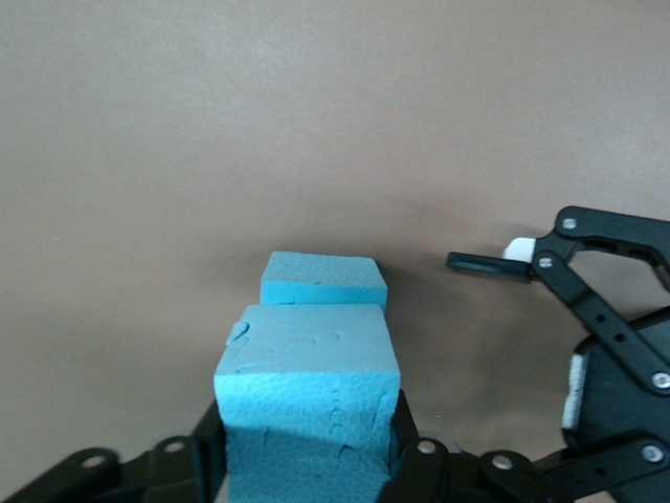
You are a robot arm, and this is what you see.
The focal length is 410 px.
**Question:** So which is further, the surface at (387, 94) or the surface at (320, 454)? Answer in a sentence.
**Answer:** Of the surface at (387, 94) and the surface at (320, 454), the one farther from the camera is the surface at (387, 94).

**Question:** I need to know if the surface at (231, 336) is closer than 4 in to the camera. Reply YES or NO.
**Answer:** NO

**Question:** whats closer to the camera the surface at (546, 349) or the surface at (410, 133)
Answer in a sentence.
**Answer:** In the depth comparison of the surface at (546, 349) and the surface at (410, 133), the closer one is the surface at (410, 133).

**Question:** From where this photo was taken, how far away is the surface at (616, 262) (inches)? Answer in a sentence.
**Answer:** The depth of the surface at (616, 262) is 9.9 in.

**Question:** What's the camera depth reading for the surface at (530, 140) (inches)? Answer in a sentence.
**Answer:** From the lens, the surface at (530, 140) is about 9.1 in away.

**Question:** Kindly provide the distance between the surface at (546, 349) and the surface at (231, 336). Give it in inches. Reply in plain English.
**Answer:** Straight-line distance, the surface at (546, 349) to the surface at (231, 336): 8.4 in.

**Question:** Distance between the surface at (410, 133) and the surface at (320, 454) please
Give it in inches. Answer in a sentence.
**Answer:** A straight line from the surface at (410, 133) to the surface at (320, 454) would be 6.7 in long.

